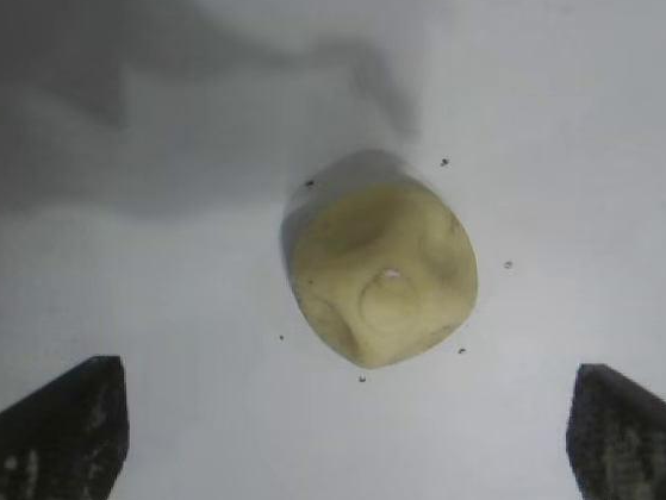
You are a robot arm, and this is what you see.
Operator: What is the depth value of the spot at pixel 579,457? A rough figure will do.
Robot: About 12 cm
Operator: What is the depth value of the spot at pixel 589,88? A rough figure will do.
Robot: About 22 cm
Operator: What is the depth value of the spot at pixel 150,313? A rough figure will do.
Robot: About 23 cm
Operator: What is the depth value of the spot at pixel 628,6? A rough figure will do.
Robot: About 21 cm
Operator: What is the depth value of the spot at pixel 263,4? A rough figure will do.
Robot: About 21 cm
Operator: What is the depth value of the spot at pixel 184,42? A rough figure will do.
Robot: About 22 cm
